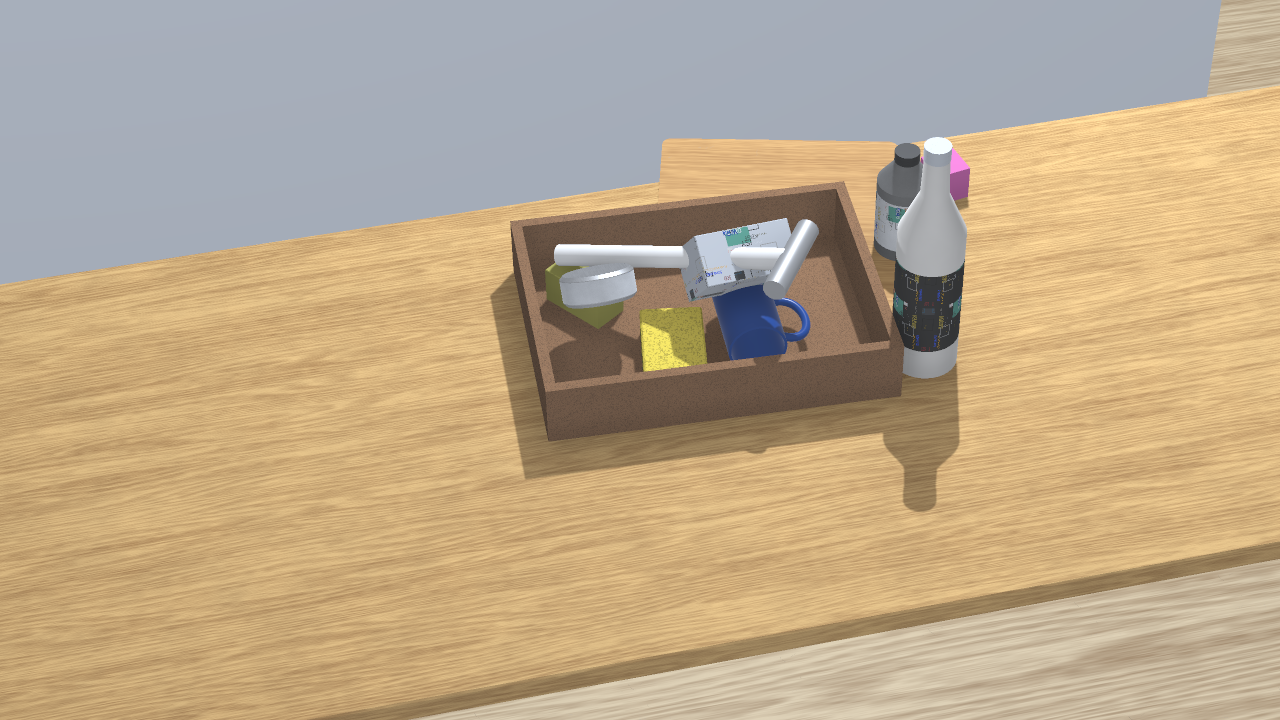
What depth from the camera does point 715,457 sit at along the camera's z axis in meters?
2.873

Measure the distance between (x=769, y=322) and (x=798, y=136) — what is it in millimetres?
826

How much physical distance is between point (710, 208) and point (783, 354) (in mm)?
278

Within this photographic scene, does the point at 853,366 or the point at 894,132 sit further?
the point at 894,132

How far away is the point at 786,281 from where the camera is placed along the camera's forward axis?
9.390ft

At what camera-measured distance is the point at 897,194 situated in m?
3.048

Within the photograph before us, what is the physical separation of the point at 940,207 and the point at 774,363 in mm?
249

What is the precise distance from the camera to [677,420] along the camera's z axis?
2.905m

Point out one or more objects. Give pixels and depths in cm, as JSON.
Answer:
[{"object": "bottle", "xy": [930, 269], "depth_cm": 285.1}, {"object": "can", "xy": [598, 285], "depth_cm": 291.7}]

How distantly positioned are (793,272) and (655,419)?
8.78 inches

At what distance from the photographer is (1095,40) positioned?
3.714 meters

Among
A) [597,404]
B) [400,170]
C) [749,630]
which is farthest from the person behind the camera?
[400,170]

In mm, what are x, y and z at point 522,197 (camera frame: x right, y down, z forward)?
(-165, -228, 3670)

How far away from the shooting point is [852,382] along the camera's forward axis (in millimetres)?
2911

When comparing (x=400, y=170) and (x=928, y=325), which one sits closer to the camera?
(x=928, y=325)

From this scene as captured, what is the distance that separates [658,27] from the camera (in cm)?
353.0

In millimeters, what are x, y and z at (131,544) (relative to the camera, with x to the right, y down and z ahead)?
(-543, 197, 2792)

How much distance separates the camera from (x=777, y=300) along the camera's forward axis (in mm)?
3009
